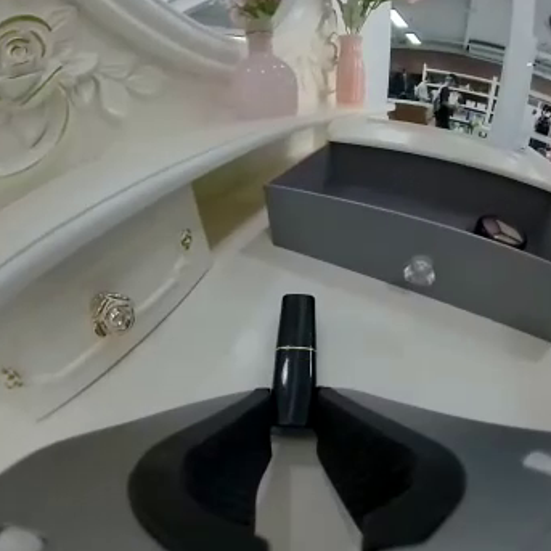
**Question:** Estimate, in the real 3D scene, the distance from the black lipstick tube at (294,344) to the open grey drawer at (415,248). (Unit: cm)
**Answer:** Roughly 9.4 cm

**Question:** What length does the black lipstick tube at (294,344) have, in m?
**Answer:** Roughly 0.068 m

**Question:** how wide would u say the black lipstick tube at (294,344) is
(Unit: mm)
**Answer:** Roughly 20 mm

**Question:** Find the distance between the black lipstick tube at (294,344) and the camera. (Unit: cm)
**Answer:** Roughly 12.0 cm

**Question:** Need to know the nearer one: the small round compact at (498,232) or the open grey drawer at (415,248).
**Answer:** The open grey drawer

